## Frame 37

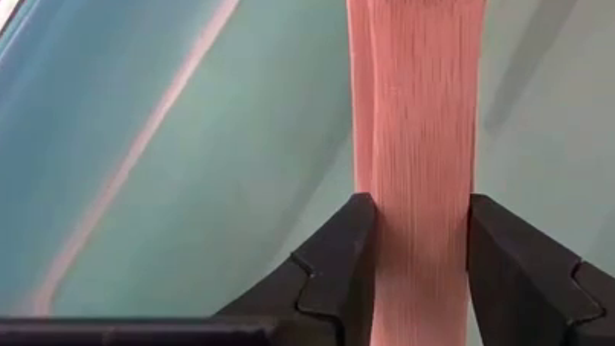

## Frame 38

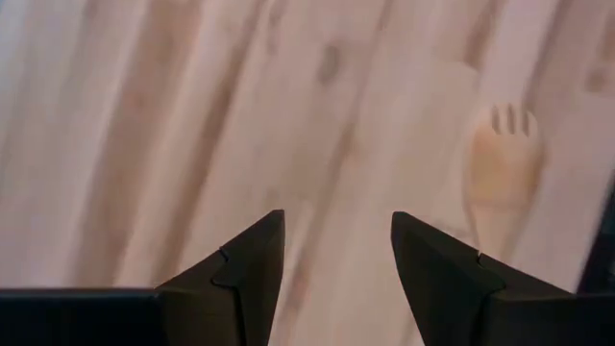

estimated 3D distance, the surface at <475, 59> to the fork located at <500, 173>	9.3 cm.
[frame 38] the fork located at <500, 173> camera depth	24.5 cm.
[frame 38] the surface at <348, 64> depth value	24.6 cm.
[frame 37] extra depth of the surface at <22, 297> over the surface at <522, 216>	3.0 cm.
